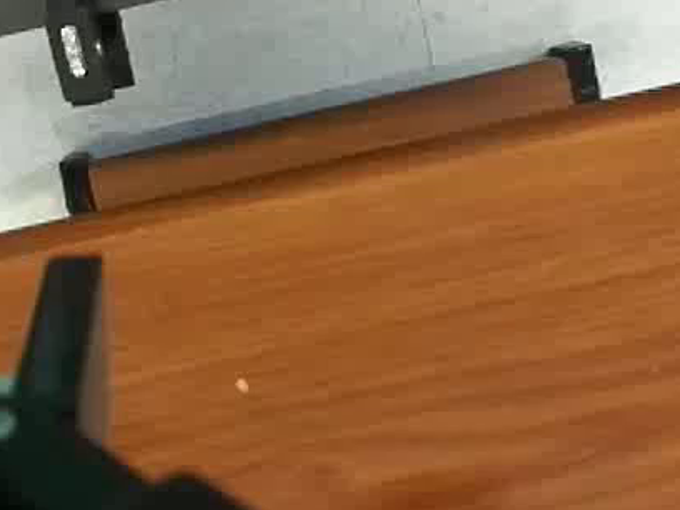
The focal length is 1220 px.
Q1. Would you say pixel <24, 497> is behind pixel <309, 134>, depth-wise, from the camera's view?
1) No
2) Yes
A1. 1) No

Q2. Would you say pixel <137, 244> is behind pixel <399, 70>, depth-wise, from the camera's view?
1) Yes
2) No
A2. 2) No

Q3. Would you say pixel <204, 357> is behind pixel <192, 105>, depth-wise, from the camera's view?
1) Yes
2) No
A3. 2) No

Q4. Depth reading at pixel <32, 19>?
1) 138.8 centimeters
2) 47.6 centimeters
3) 81.3 centimeters
A4. 2) 47.6 centimeters

